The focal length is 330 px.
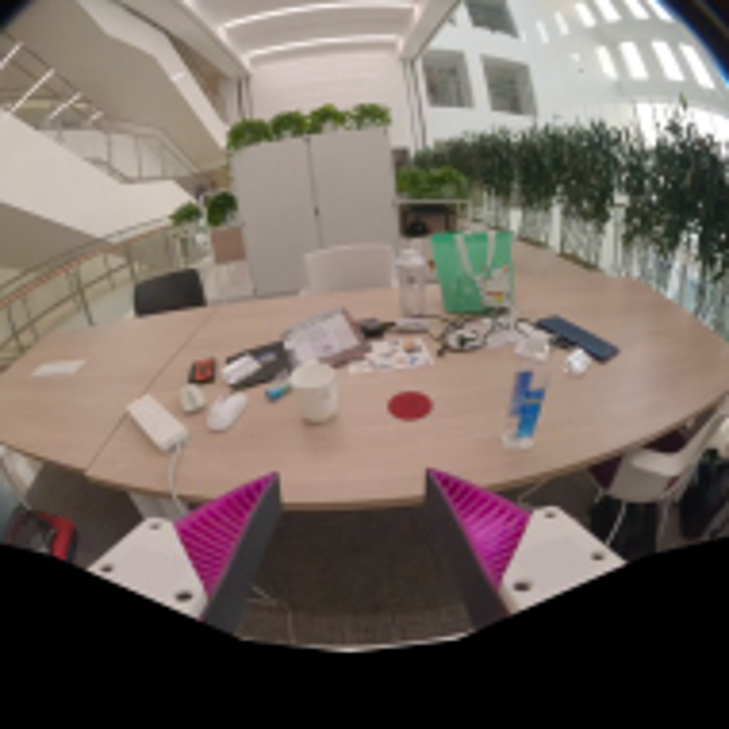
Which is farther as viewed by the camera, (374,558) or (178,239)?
(178,239)

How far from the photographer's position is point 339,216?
117.69 inches

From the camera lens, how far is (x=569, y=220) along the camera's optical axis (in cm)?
281.6

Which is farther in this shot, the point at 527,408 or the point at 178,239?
the point at 178,239

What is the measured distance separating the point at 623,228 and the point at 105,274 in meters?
5.82

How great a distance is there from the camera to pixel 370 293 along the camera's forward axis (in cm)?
132.1

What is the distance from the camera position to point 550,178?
2.82 m

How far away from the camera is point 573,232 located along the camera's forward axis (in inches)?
112.21

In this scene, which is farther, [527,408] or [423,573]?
[423,573]

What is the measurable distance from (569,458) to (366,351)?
56.5 centimetres

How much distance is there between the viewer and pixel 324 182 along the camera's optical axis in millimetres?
2810

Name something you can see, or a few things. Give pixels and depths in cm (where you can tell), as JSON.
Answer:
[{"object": "clear blue plastic bottle", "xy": [523, 400]}, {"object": "glossy red round disc", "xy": [408, 404], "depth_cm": 68.5}, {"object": "long curved table", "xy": [151, 450], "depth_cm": 58.9}]

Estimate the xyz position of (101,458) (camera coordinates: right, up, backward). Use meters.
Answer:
(-0.586, -0.223, -0.555)

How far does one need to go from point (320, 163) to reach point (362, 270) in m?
2.02

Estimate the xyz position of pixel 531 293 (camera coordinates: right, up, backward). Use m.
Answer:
(0.673, 0.276, -1.208)

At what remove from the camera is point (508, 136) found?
3.24 m

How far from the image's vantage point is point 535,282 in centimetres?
132.4

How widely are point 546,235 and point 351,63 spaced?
6503 millimetres
